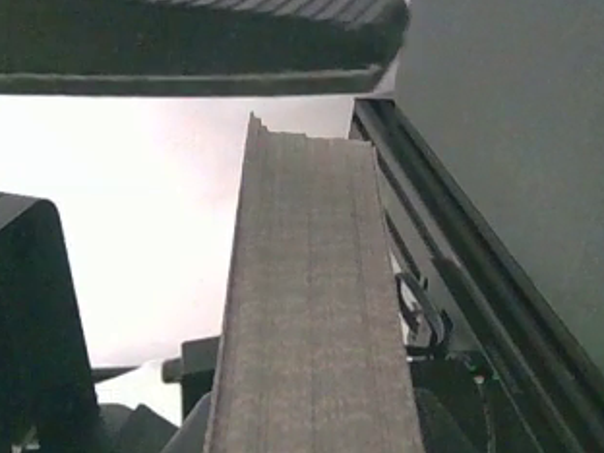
Along the camera's viewing axis, pixel (x=583, y=262) is 31.4 centimeters out.
Pixel (x=26, y=388) sits 14.9 centimeters from the camera.
A straight line from pixel (x=552, y=188) to pixel (x=182, y=163) would be 37.1 centimeters long.
The direct distance between pixel (x=566, y=446) and pixel (x=583, y=262) works out to 7.5 centimeters.
Relative to the camera, pixel (x=117, y=161) sits at a depth of 62.9 centimeters.
In this image, the depth of pixel (x=566, y=446) is roughly 31.4 centimeters.
